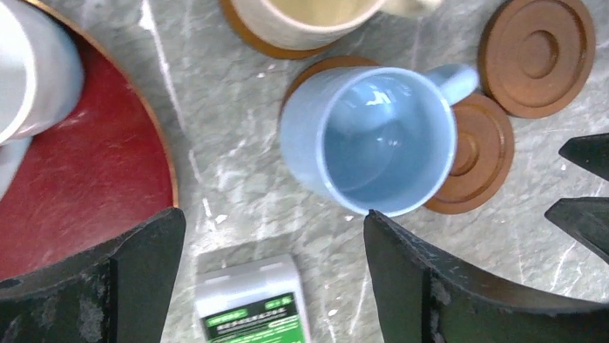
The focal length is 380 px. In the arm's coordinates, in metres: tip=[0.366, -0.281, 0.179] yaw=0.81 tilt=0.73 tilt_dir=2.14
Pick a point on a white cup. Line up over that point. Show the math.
White cup: pixel (0, 64)
Spot straight below the gripper: (240, 156)
Offset right in the picture ≈ -0.162 m
Offset up in the picture ≈ 0.069 m
Picture right, in the arm's axes = (cos(yaw), sin(yaw)) = (cos(0.81), sin(0.81)) = (0.689, 0.724)
Picture up, in the arm's axes = (-sin(yaw), cos(yaw)) = (-0.724, 0.689)
Move = offset right × picture right + offset up × picture up = -0.162 × (0.689, 0.724) + 0.069 × (-0.724, 0.689) = (-0.162, -0.070) m
Goal = tip + move = (0.366, -0.281) + (-0.162, -0.070) = (0.204, -0.351) m
Distance to move = √((-0.162)² + (-0.070)²) = 0.176 m
Lined up before moving (within 0.02 m)? 0.176 ≥ 0.02, so no
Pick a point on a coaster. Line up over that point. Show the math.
Coaster: pixel (537, 45)
Spot straight below the gripper: (240, 156)
Offset right in the picture ≈ 0.257 m
Offset up in the picture ≈ 0.094 m
Picture right, in the arm's axes = (cos(yaw), sin(yaw)) = (cos(0.81), sin(0.81)) = (0.689, 0.724)
Picture up, in the arm's axes = (-sin(yaw), cos(yaw)) = (-0.724, 0.689)
Move = offset right × picture right + offset up × picture up = 0.257 × (0.689, 0.724) + 0.094 × (-0.724, 0.689) = (0.109, 0.251) m
Goal = tip + move = (0.366, -0.281) + (0.109, 0.251) = (0.475, -0.030) m
Distance to move = √(0.109² + 0.251²) = 0.274 m
Lined up before moving (within 0.02 m)? 0.274 ≥ 0.02, so no
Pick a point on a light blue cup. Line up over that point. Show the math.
Light blue cup: pixel (367, 124)
Spot straight below the gripper: (240, 156)
Offset right in the picture ≈ 0.102 m
Offset up in the picture ≈ 0.026 m
Picture right, in the arm's axes = (cos(yaw), sin(yaw)) = (cos(0.81), sin(0.81)) = (0.689, 0.724)
Picture up, in the arm's axes = (-sin(yaw), cos(yaw)) = (-0.724, 0.689)
Move = offset right × picture right + offset up × picture up = 0.102 × (0.689, 0.724) + 0.026 × (-0.724, 0.689) = (0.051, 0.092) m
Goal = tip + move = (0.366, -0.281) + (0.051, 0.092) = (0.417, -0.189) m
Distance to move = √(0.051² + 0.092²) = 0.105 m
Lined up before moving (within 0.02 m)? 0.105 ≥ 0.02, so no
